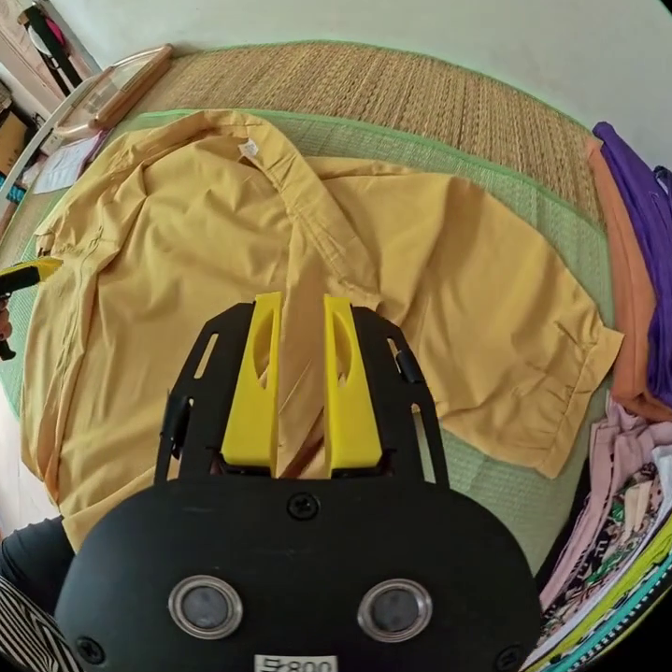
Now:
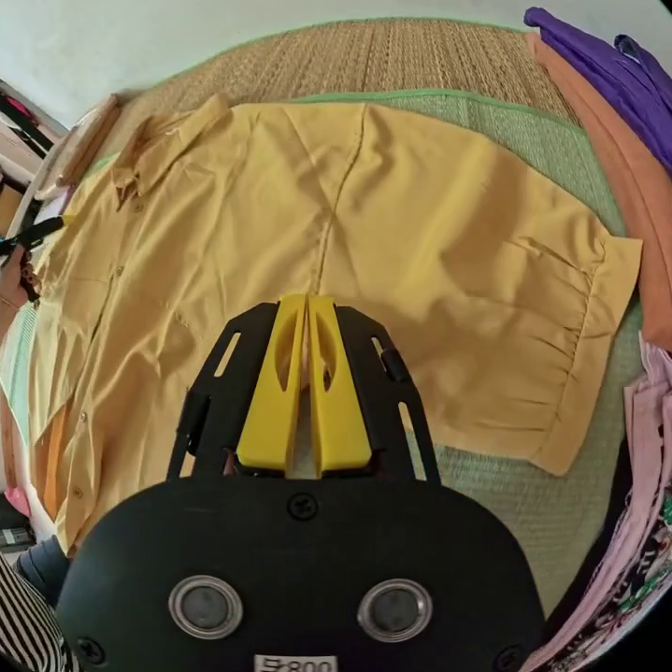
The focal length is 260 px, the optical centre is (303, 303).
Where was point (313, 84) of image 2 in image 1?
[414, 121]
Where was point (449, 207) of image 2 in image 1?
[517, 287]
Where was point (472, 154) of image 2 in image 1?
[538, 248]
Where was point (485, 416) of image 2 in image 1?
[513, 437]
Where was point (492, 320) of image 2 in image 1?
[528, 374]
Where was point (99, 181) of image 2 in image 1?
[149, 138]
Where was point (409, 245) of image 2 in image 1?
[488, 310]
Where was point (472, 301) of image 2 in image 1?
[520, 360]
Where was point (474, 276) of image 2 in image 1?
[524, 342]
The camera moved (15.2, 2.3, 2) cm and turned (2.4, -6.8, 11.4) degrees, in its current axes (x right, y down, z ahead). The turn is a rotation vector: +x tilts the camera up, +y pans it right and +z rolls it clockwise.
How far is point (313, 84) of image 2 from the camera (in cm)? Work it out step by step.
Match in image 1: (414, 121)
Lens distortion: too large to triangulate
Estimated depth ≈ 32.2 cm
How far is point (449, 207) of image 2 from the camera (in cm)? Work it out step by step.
Match in image 1: (517, 287)
Lens distortion: too large to triangulate
Estimated depth ≈ 20.8 cm
